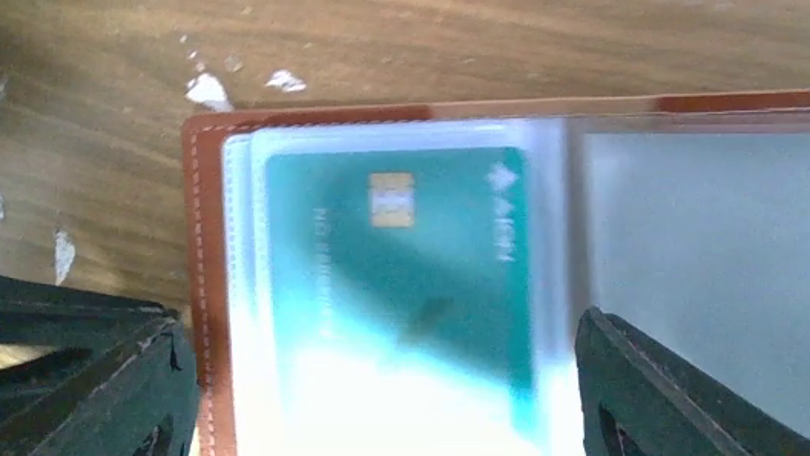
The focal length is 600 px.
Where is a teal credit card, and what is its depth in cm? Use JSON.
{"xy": [399, 251], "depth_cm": 12.0}
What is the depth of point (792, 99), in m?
0.112
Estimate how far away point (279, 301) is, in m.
0.128
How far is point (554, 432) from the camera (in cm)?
11.6
